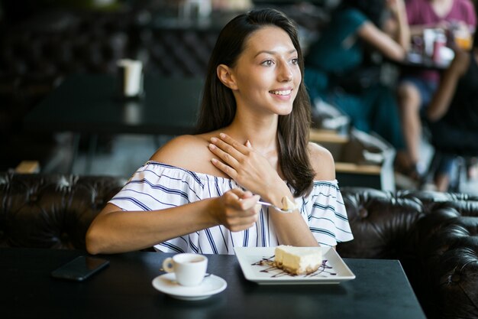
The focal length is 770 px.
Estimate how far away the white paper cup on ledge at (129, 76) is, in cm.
380.3
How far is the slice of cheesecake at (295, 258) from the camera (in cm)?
172.8
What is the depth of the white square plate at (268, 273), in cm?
173.2
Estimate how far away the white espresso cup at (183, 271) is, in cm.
158.7
